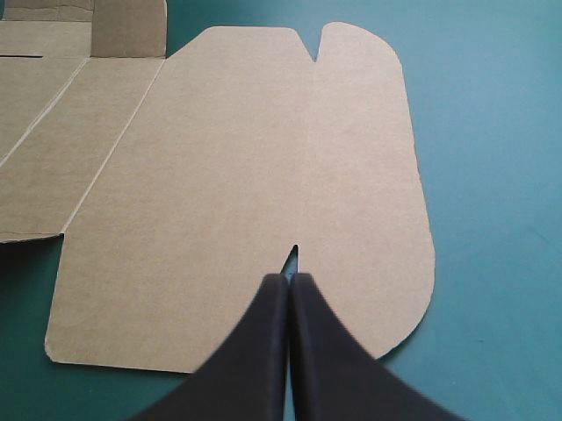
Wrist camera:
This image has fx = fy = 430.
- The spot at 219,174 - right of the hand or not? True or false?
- false
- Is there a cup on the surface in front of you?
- No, there isn't.
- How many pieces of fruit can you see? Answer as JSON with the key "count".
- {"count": 0}
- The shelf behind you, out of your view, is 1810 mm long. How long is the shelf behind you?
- The shelf behind you is 1810 mm long.
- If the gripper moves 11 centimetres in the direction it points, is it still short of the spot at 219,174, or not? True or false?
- true
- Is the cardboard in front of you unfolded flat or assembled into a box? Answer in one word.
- Unfolded
